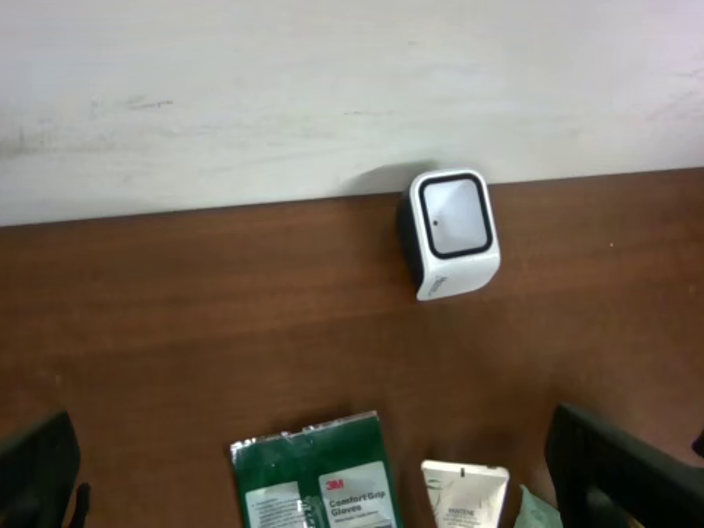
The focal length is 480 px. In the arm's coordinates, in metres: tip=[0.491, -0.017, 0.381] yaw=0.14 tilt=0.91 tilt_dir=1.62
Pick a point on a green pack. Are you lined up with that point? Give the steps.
Green pack: at (311, 474)
Going straight down, the gripper lands at: (262, 478)
Error right in the picture ~ 0.045 m
Error up in the picture ~ 0.004 m
Picture right, in the arm's axes = (cos(yaw), sin(yaw)) = (cos(0.14), sin(0.14)) = (0.990, 0.140)
Picture up, in the arm's axes = (-sin(yaw), cos(yaw)) = (-0.140, 0.990)
Move = error right * picture right + error up * picture up = 0.045 * (0.990, 0.140) + 0.004 * (-0.140, 0.990) = (0.044, 0.010) m
New position = tip + move = (0.491, -0.017) + (0.044, 0.010) = (0.535, -0.007) m
Distance to move = sqrt(0.044**2 + 0.010**2) = 0.045 m
Lined up (within 0.02 m)? 0.045 >= 0.02, so no
